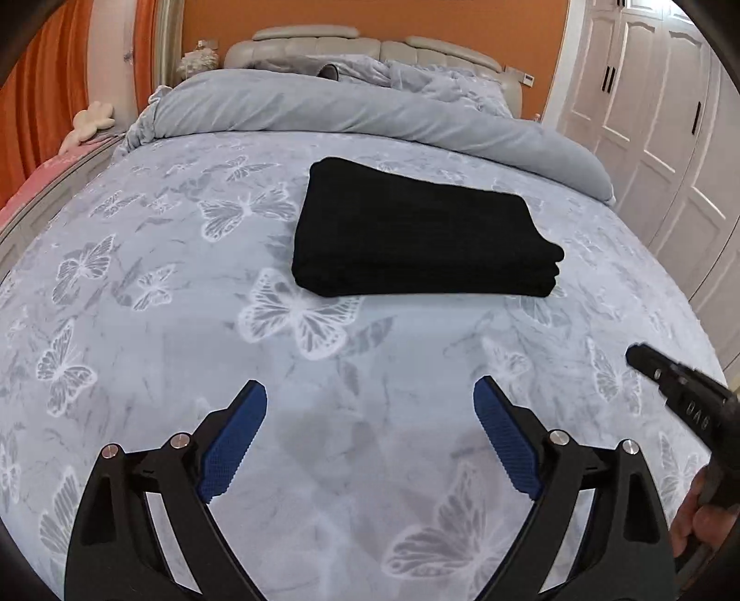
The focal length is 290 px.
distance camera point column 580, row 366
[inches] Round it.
Somewhere near 9 in.
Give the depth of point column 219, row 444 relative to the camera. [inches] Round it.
I'd say 3 in.
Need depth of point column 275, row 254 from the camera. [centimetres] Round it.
It's 30 cm away.
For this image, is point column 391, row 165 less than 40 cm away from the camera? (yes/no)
No
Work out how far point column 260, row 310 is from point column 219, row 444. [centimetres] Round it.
That's roughly 18 cm.
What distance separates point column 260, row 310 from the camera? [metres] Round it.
Maybe 0.24 m.
